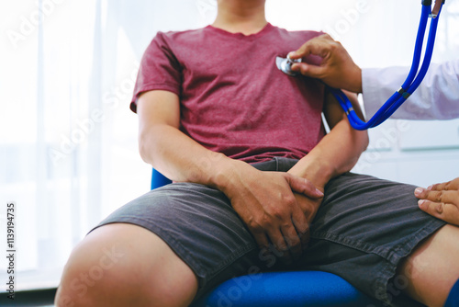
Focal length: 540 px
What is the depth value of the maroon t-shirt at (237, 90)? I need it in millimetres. Roughly 1376 mm from the viewpoint.
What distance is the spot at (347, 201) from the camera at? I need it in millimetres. It's 1179 mm away.
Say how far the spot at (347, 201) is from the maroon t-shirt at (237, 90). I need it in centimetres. Roughly 40.7 cm in a straight line.
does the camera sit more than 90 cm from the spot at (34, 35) yes
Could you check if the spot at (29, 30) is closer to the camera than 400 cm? yes
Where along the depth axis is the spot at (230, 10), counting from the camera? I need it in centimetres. I'd say 153.4 cm.
